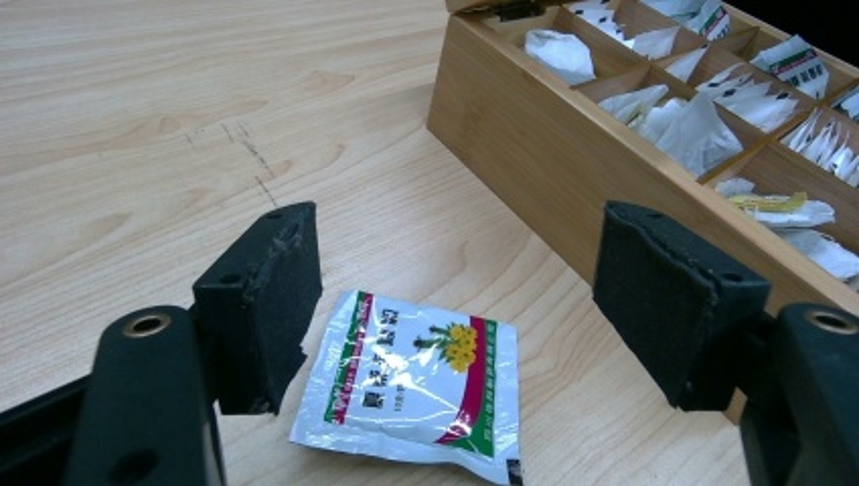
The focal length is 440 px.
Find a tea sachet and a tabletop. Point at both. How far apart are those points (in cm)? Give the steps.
Tea sachet: pixel (416, 381), depth: about 17.0 cm
Tabletop: pixel (152, 122), depth: about 24.8 cm
Offset in the image plane: about 19.5 cm
Depth offset = 24.8 - 17.0 = 7.8 cm
Straight-line distance = sqrt(offset in the image plane^2 + depth offset^2) = sqrt(19.5^2 + 7.8^2) = 21.0 cm
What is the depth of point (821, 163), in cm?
20.7
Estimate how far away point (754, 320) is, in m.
0.071
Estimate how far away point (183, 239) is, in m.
0.202
